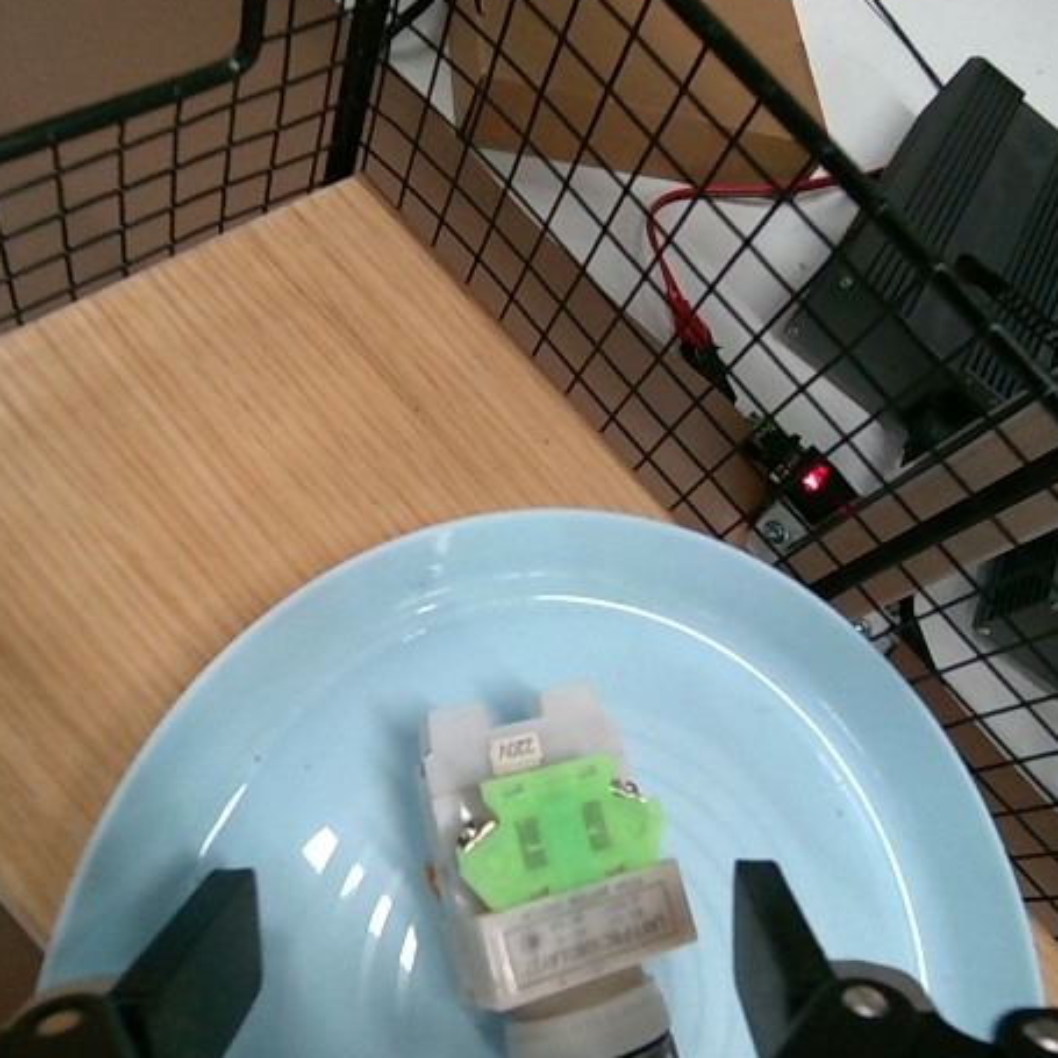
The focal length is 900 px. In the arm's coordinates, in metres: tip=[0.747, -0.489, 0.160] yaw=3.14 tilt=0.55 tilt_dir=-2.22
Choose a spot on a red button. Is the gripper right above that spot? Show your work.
Red button: pixel (561, 880)
Spot straight below the gripper: (499, 892)
Gap right in the image ~ 0.005 m
Gap up in the image ~ 0.002 m
Image right, in the arm's axes = (cos(yaw), sin(yaw)) = (cos(3.14), sin(3.14)) = (-1.000, 0.002)
Image up, in the arm's axes = (-sin(yaw), cos(yaw)) = (-0.002, -1.000)
Move = gap right * image right + gap up * image up = 0.005 * (-1.000, 0.002) + 0.002 * (-0.002, -1.000) = (-0.005, -0.002) m
New position = tip + move = (0.747, -0.489) + (-0.005, -0.002) = (0.742, -0.491) m
Distance to move = sqrt((-0.005)**2 + (-0.002)**2) = 0.005 m
Lined up (within 0.02 m)? 0.005 < 0.02, so yes
